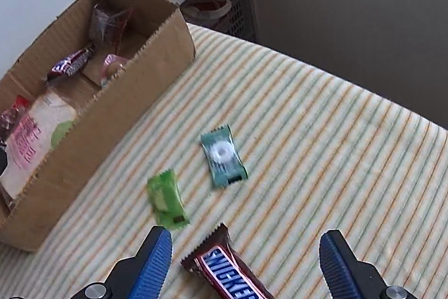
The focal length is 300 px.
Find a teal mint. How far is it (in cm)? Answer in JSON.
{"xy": [223, 156], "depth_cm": 23.2}
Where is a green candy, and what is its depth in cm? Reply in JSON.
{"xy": [167, 198], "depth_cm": 22.4}
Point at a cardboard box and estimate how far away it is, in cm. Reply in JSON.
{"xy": [126, 123], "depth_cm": 25.3}
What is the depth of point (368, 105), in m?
0.235
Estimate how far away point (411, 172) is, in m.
0.207
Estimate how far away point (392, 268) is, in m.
0.181
